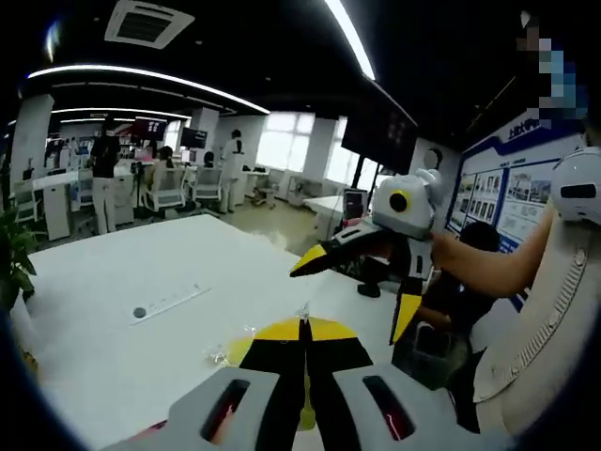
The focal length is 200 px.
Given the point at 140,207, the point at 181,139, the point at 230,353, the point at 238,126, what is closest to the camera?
the point at 230,353

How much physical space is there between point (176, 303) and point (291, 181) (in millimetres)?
4968

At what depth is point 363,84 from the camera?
2.105ft

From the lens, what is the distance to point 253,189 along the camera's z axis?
4857 mm

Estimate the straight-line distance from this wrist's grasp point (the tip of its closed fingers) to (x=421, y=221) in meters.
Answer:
0.161

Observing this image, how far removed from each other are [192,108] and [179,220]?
21.318 feet

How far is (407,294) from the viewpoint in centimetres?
16.0

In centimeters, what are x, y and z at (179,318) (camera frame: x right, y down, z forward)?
(-32.7, 24.2, 40.7)

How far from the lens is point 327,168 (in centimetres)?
501.5

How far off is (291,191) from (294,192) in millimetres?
88

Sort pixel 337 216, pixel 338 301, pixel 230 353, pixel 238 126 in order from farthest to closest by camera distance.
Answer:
pixel 238 126, pixel 337 216, pixel 338 301, pixel 230 353

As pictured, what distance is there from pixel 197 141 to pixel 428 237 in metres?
3.932

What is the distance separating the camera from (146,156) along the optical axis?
93.26 inches

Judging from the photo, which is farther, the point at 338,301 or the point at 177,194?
the point at 177,194

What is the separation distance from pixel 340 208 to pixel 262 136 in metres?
4.385

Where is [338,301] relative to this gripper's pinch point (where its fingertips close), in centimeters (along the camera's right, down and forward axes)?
(12.2, 21.3, 53.1)

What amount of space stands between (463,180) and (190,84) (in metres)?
5.942

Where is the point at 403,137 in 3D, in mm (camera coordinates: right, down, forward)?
(539, -479, 910)

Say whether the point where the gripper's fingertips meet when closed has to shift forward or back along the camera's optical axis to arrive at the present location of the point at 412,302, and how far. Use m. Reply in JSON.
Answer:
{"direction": "forward", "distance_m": 0.028}

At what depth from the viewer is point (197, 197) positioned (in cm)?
285.2

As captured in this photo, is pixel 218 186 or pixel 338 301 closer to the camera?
pixel 338 301

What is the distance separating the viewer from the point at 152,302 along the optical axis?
1.352ft

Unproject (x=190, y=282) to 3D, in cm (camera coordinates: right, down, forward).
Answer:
(-37.3, 18.4, 55.4)

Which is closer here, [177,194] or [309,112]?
[177,194]

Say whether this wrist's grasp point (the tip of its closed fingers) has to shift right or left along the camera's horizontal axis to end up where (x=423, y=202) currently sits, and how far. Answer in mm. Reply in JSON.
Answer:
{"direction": "right", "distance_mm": 134}

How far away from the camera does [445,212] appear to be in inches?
142.54

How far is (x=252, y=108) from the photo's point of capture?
17.490ft
